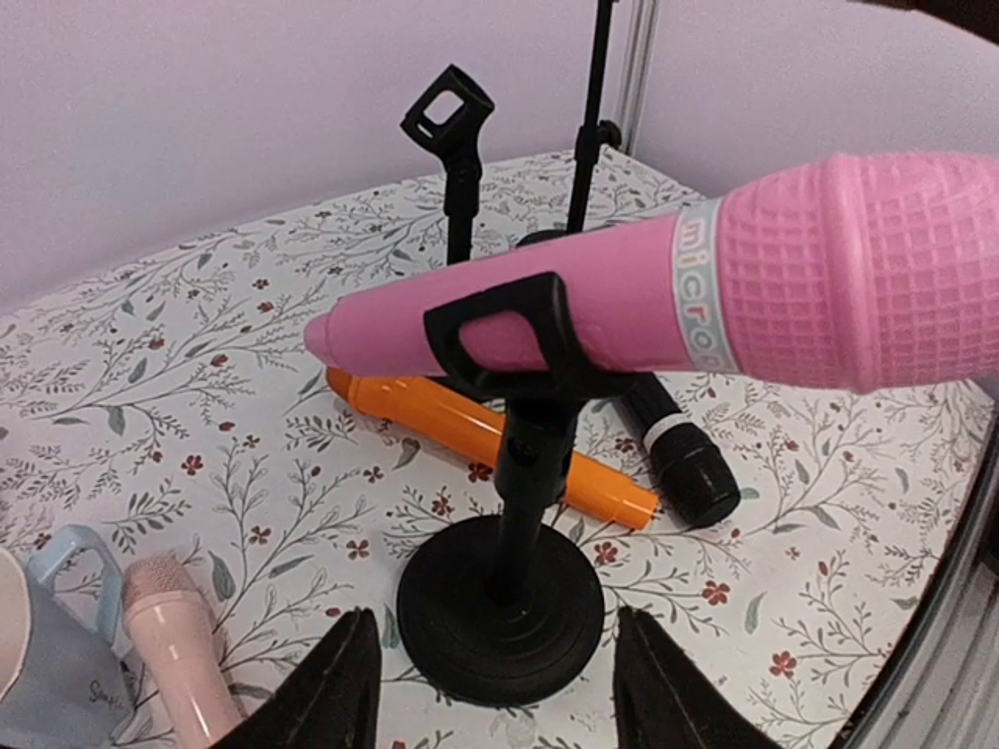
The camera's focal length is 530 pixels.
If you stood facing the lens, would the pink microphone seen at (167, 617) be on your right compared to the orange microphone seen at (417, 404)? Yes.
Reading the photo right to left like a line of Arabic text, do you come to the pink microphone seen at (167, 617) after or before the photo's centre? After.
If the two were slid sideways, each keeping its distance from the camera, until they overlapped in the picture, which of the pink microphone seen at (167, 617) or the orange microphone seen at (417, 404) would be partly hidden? The orange microphone.
